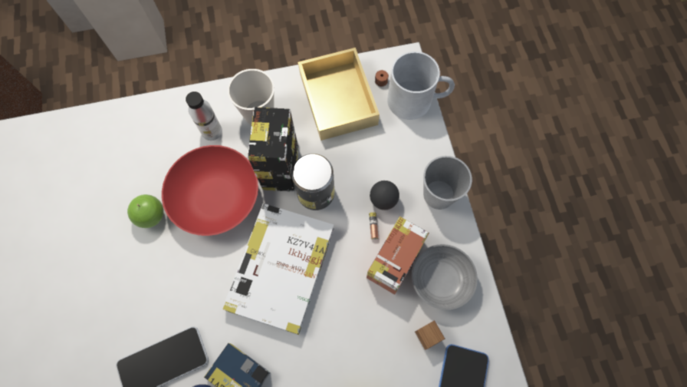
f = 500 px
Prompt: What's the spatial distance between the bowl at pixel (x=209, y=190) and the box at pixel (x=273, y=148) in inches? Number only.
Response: 8.5

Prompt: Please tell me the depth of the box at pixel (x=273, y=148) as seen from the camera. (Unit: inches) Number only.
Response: 33.2

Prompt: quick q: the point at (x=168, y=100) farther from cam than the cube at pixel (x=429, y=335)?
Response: Yes

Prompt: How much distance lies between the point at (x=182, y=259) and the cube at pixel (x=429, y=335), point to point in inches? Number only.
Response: 18.7

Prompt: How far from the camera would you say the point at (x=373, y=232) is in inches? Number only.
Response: 37.2

